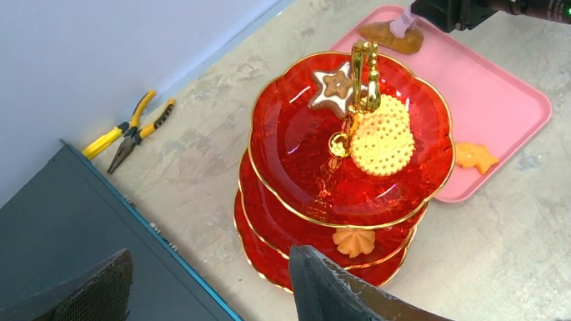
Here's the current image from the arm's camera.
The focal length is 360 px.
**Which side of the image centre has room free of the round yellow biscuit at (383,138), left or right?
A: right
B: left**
B

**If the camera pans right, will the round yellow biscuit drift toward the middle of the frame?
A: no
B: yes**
B

